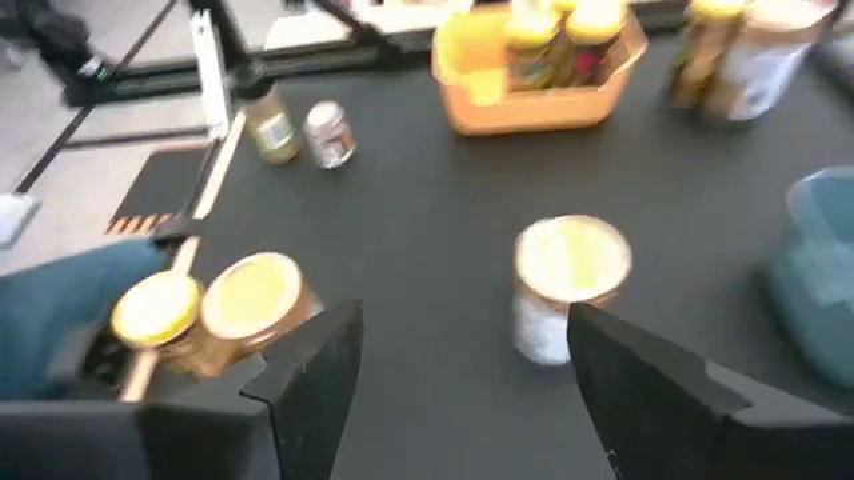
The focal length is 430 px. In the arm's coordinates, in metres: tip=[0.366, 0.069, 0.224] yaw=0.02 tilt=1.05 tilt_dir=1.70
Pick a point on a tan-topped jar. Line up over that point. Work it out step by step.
Tan-topped jar: at (571, 288)
Where the gripper would land: below the picture
Gap right in the picture ≈ 0.049 m
Gap up in the picture ≈ 0.076 m
Picture right, in the arm's axes = (cos(yaw), sin(yaw)) = (cos(0.02), sin(0.02)) = (1.000, 0.020)
Picture up, in the arm's axes = (-sin(yaw), cos(yaw)) = (-0.020, 1.000)
Move = gap right * picture right + gap up * picture up = 0.049 * (1.000, 0.020) + 0.076 * (-0.020, 1.000) = (0.047, 0.077) m
Goal = tip + move = (0.366, 0.069) + (0.047, 0.077) = (0.413, 0.146) m
Distance to move = sqrt(0.047^2 + 0.077^2) = 0.090 m
Already lined up (within 0.02 m)? 0.090 >= 0.02, so no
